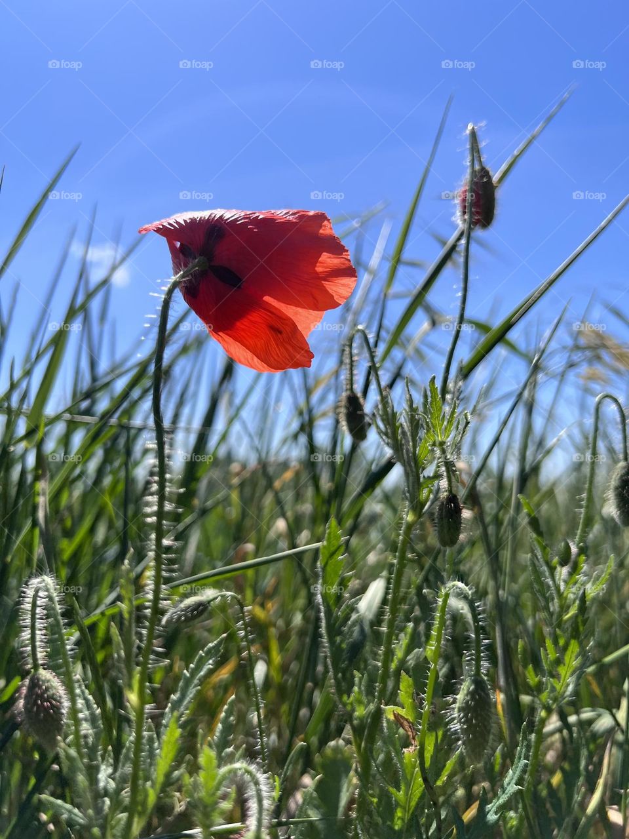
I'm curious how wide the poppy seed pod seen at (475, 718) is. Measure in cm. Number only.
0.9
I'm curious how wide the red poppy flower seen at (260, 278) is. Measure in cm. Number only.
5.4
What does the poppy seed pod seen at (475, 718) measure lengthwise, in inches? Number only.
0.8
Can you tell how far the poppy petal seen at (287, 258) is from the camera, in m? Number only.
0.294
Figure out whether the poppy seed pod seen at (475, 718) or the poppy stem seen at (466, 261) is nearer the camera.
poppy seed pod
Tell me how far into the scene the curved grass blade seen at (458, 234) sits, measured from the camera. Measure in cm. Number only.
32.0
